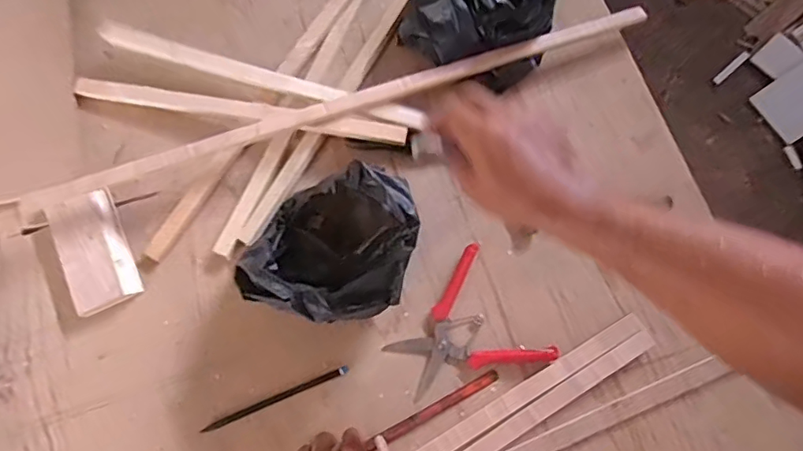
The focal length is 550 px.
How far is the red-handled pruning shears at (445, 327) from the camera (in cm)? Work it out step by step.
Edge pixels: (382, 348), (559, 355)
True span across the view ≈ 20.4 cm
Apparent span = √((559 - 382)² + (355 - 348)²) = 177 px
Depth = focal length × true span / apparent span = 550 × 20.4 / 177 = 63.4 cm
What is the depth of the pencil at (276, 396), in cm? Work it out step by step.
Edge pixels: (199, 431), (348, 367)
True span across the view ≈ 18.4 cm
Apparent span = √((348 - 199)² + (431 - 367)²) = 162 px
Depth = focal length × true span / apparent span = 550 × 18.4 / 162 = 62.5 cm
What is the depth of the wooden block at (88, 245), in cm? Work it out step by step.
Edge pixels: (74, 198), (112, 306)
True span across the view ≈ 13.6 cm
Apparent span = √((112 - 74)² + (306 - 198)²) = 114 px
Depth = focal length × true span / apparent span = 550 × 13.6 / 114 = 65.6 cm
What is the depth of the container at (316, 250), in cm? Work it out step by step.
Edge pixels: (235, 264), (408, 264)
True span across the view ≈ 18.8 cm
Apparent span = 408 - 235 = 173 px
Depth = focal length × true span / apparent span = 550 × 18.8 / 173 = 59.8 cm
